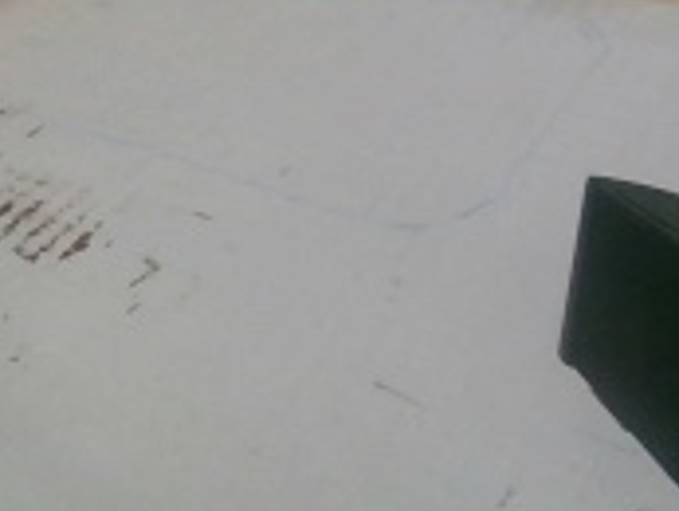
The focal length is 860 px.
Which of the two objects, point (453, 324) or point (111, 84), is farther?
point (111, 84)

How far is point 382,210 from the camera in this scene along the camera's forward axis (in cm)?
31.2

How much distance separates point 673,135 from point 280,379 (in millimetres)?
178

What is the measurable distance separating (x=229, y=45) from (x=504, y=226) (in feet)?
0.627

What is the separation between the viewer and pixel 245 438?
0.778ft

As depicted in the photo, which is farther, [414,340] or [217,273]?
[217,273]

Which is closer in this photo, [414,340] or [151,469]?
[151,469]

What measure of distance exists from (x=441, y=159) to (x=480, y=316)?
8.5cm

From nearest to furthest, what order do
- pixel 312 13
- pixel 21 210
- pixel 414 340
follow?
1. pixel 414 340
2. pixel 21 210
3. pixel 312 13

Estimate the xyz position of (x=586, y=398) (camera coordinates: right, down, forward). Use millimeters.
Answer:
(62, 37, 245)

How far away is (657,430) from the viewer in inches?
3.84

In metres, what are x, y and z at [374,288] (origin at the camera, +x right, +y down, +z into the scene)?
(0.010, 0.010, 0.280)

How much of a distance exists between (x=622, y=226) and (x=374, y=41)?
12.96 inches

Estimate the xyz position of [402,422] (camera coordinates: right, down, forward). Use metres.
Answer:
(0.015, 0.044, 0.240)

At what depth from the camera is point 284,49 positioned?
16.32 inches

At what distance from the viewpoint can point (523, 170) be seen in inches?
12.80

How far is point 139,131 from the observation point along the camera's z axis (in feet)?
1.200

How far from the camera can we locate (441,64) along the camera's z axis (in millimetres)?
390

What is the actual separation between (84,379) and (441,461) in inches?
4.15

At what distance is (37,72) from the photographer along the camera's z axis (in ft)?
1.381

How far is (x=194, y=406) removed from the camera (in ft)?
0.808

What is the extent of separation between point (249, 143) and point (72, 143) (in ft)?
0.264

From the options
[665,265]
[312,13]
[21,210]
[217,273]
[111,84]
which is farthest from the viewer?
[312,13]
